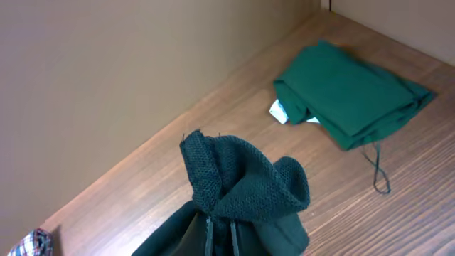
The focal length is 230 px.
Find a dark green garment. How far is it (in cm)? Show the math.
Location: (335, 88)
Edges: (285, 72), (401, 126)
Apparent size = sqrt((401 - 285)^2 + (126 - 72)^2) = 128 px
Real size: about 28.3 cm
Distance = focal length * real size / apparent size = 230 * 28.3 / 128 = 50.9 cm
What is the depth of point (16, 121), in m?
0.538
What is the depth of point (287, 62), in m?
0.690
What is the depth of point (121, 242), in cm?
63.3
